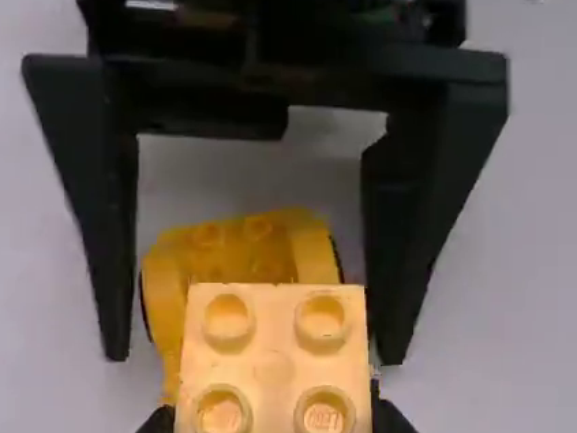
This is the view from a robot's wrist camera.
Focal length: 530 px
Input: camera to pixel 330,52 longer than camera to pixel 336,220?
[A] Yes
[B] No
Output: B
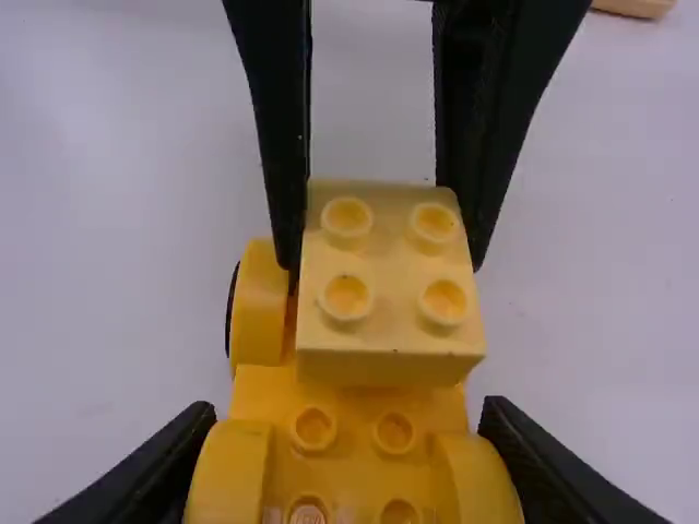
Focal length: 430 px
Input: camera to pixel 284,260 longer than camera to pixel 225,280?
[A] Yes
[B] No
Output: B
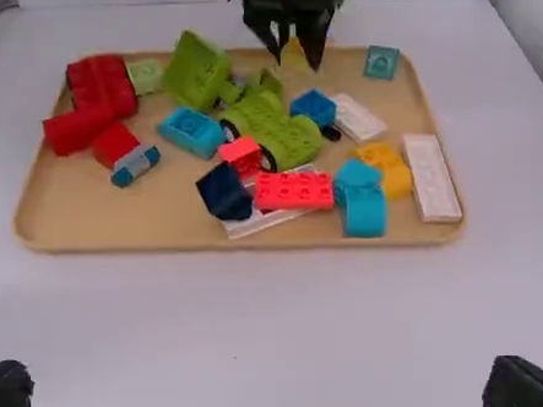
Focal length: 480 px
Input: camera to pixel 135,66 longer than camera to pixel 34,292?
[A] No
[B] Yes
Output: B
